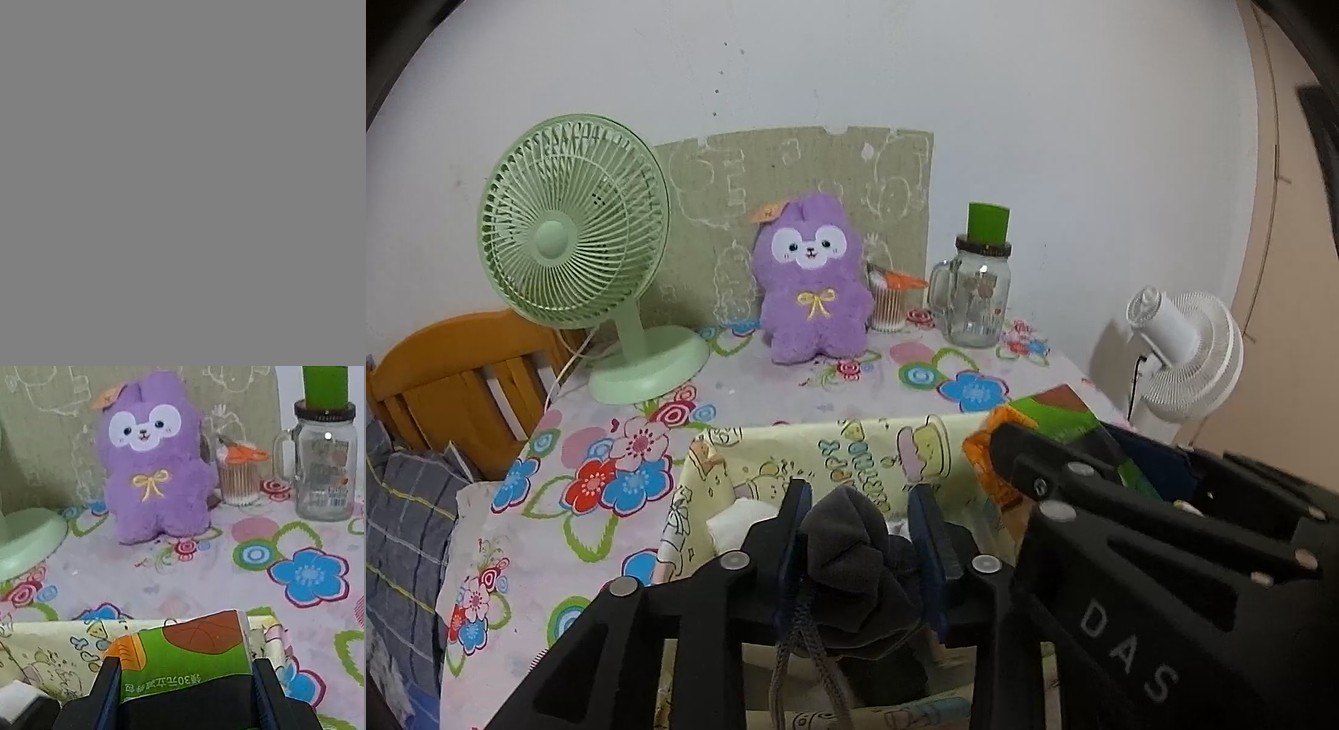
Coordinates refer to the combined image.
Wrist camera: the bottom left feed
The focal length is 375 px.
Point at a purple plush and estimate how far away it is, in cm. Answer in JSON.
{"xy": [154, 456], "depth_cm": 42.1}
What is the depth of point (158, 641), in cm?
11.8
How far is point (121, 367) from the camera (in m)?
0.46
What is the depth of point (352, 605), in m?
0.32
